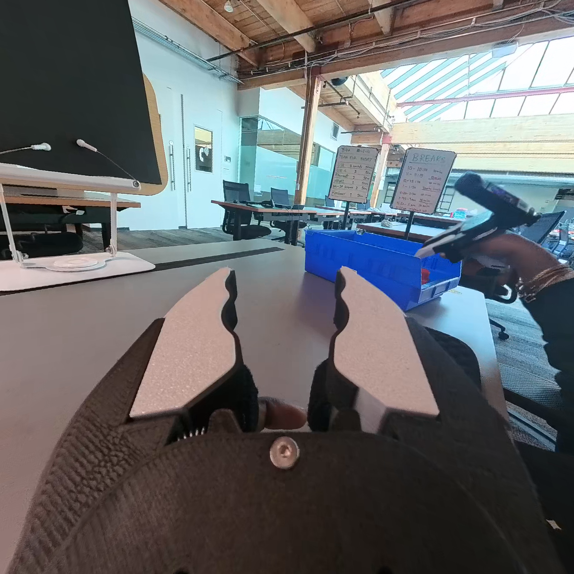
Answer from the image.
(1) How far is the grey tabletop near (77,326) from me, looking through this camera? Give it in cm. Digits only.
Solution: 28
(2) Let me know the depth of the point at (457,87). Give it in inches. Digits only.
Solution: 190
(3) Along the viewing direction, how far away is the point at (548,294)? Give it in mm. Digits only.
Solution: 347
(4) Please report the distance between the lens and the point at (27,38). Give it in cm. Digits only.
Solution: 34
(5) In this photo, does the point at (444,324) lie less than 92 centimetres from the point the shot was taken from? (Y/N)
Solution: Y
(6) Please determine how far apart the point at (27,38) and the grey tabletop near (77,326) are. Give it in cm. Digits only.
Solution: 42
